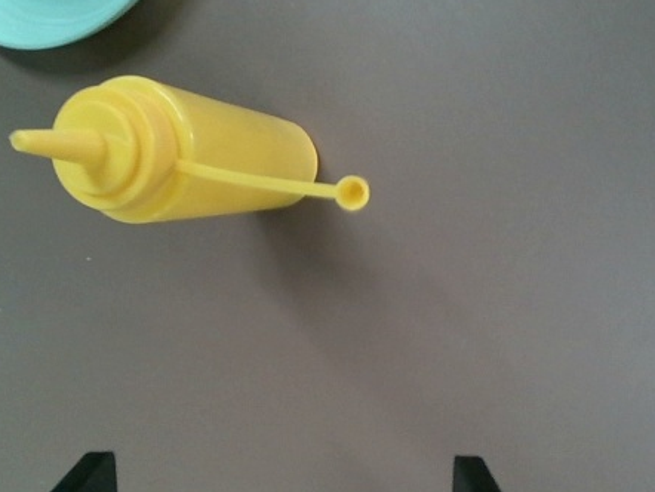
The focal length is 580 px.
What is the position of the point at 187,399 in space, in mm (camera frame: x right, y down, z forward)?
(-86, 95, 351)

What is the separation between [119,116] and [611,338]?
0.803ft

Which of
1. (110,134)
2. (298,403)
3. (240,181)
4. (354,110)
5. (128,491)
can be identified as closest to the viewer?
(110,134)

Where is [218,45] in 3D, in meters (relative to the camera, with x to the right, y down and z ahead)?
(-0.061, -0.112, 0.321)

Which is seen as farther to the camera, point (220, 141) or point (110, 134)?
point (220, 141)

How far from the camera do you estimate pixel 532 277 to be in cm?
28.8

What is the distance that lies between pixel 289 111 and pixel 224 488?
230 millimetres

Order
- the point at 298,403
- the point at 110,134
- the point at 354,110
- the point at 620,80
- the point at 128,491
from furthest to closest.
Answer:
the point at 128,491, the point at 298,403, the point at 354,110, the point at 620,80, the point at 110,134

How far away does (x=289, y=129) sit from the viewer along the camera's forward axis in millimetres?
290

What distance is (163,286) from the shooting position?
0.347 meters

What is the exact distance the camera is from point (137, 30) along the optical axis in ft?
1.094

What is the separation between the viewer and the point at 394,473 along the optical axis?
319 mm

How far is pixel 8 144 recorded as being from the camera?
36.8 centimetres

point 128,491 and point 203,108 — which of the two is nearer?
point 203,108

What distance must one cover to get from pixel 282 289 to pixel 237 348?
47 mm

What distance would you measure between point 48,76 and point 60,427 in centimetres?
22.9

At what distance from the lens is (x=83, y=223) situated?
1.176 ft

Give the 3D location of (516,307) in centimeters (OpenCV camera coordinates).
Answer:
(9.6, 3.1, 29.1)

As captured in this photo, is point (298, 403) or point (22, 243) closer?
point (298, 403)

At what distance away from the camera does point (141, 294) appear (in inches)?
13.86

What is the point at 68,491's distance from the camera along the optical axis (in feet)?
0.412

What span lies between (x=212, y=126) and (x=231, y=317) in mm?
161

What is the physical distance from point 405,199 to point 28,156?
0.793ft
